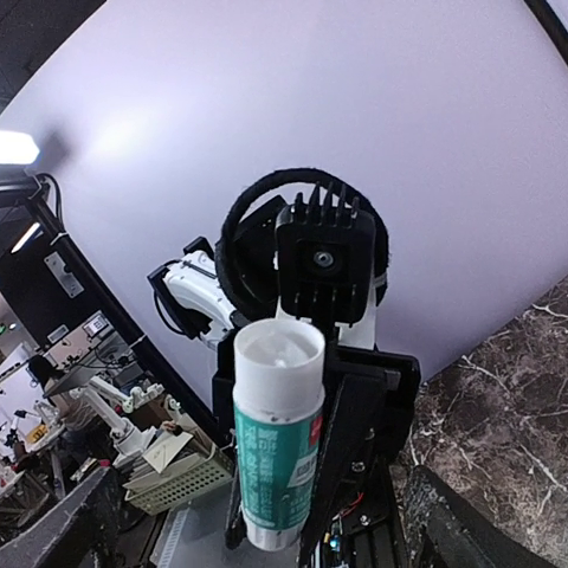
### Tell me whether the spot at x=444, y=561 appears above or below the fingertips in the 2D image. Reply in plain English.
In the 2D image, the spot at x=444, y=561 is below the fingertips.

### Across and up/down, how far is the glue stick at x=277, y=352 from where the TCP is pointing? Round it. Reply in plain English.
Depth aside, aligning with the glue stick needs a move of 0.00 m right and 0.03 m up.

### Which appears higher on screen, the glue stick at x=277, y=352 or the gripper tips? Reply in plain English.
The glue stick at x=277, y=352 is higher in the image.

